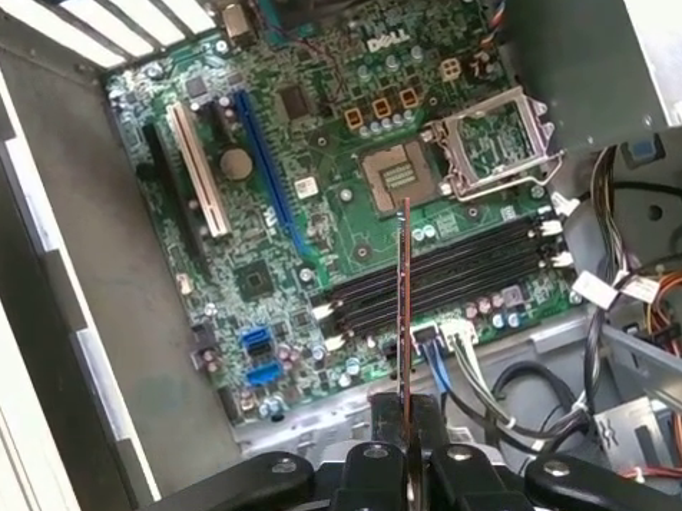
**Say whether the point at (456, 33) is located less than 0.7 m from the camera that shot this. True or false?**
True.

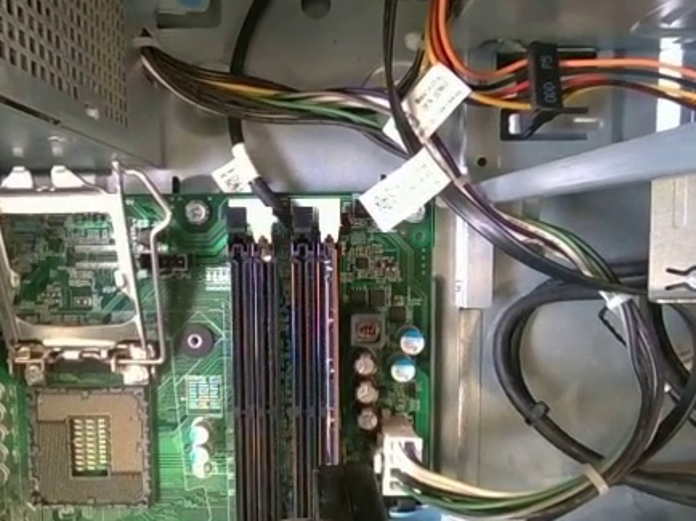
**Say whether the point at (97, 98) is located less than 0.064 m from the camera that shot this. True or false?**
False.

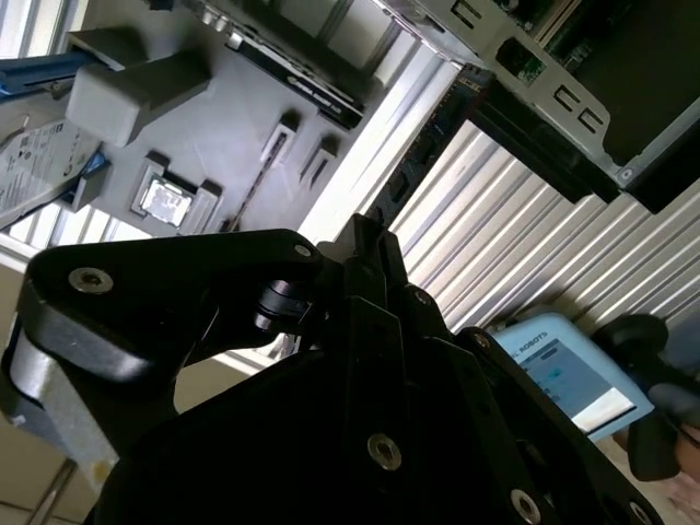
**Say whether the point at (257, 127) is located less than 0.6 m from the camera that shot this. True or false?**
True.

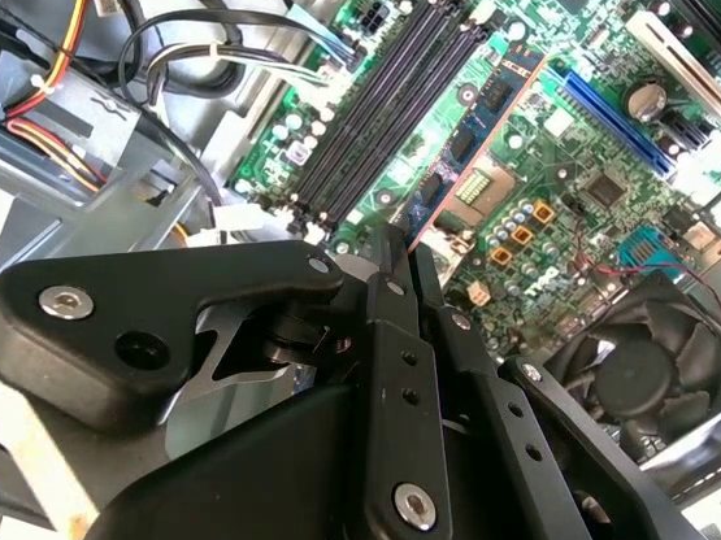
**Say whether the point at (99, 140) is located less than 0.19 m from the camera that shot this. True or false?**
False.

